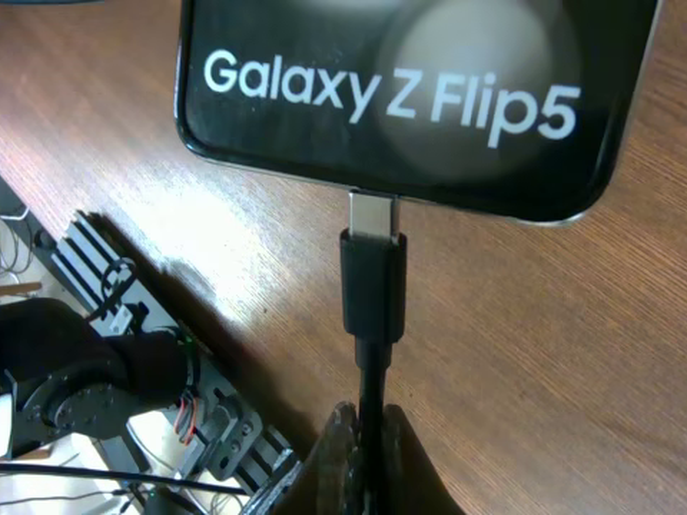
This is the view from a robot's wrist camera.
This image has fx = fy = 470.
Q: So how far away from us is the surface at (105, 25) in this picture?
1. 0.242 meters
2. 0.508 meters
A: 2.
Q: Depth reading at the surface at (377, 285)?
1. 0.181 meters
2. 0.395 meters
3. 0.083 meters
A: 3.
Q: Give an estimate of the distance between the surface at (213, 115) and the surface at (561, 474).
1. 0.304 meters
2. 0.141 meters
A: 1.
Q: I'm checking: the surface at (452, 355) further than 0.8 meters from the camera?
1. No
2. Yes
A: 1.
